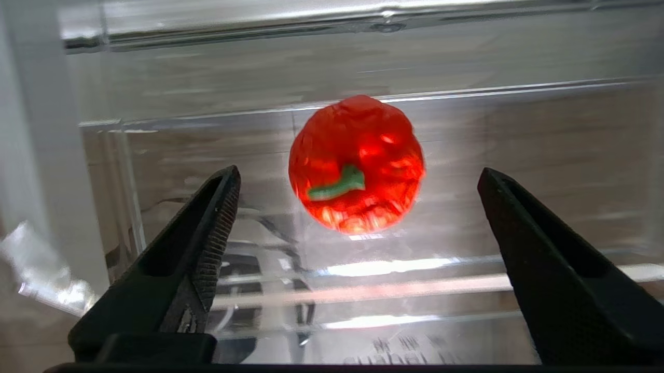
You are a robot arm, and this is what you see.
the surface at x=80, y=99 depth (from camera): 25.0 centimeters
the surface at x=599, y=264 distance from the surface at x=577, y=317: 1.6 centimeters
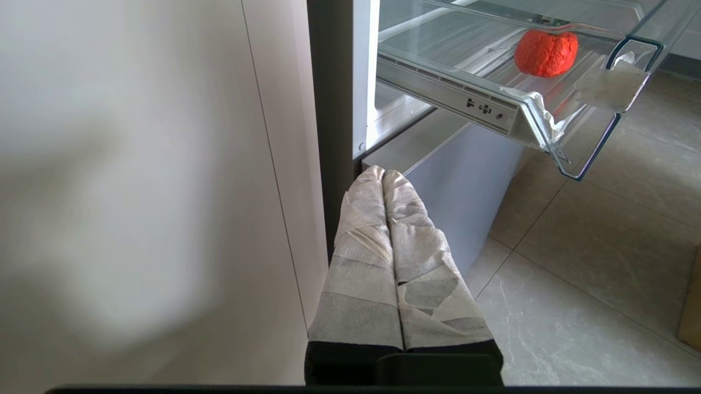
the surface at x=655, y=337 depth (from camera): 108.2 centimeters
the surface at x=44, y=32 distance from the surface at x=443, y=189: 49.1 centimeters
